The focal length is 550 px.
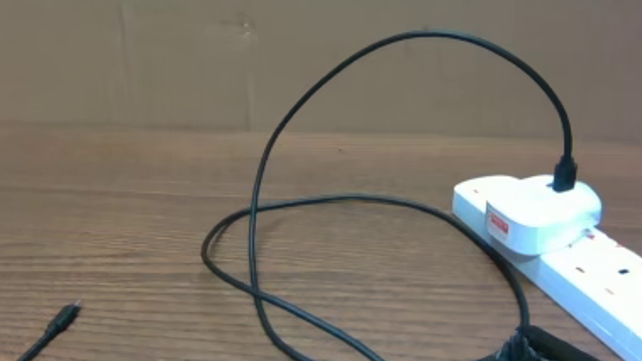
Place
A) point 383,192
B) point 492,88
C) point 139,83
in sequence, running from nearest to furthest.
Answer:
point 383,192 → point 492,88 → point 139,83

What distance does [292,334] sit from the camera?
1.179ft

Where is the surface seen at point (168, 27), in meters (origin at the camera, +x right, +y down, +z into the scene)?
(-0.176, -0.176, 0.609)

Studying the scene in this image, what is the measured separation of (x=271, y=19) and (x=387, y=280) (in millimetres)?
324

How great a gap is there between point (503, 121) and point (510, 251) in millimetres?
243

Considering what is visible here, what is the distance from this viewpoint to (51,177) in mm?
551

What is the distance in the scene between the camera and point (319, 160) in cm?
57.6

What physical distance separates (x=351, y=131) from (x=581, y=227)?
29.4 centimetres

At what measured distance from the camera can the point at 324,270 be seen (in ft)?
1.365

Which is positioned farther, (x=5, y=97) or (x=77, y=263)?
(x=5, y=97)

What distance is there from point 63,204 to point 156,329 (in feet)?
0.695

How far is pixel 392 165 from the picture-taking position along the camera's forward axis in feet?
1.859

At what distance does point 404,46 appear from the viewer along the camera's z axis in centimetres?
59.2

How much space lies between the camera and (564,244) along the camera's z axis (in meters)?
0.396

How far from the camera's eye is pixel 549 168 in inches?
21.92

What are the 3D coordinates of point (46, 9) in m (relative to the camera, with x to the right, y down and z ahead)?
(-0.331, -0.207, 0.614)

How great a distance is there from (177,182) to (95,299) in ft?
0.578

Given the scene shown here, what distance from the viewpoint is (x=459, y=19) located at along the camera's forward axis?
574 mm

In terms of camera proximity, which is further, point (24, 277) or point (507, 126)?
point (507, 126)

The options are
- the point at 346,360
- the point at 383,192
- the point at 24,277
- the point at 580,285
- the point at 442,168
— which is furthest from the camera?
the point at 442,168

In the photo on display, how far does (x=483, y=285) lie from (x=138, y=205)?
0.300 m

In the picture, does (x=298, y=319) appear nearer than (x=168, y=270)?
Yes

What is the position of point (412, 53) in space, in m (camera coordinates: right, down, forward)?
(0.094, -0.135, 0.594)
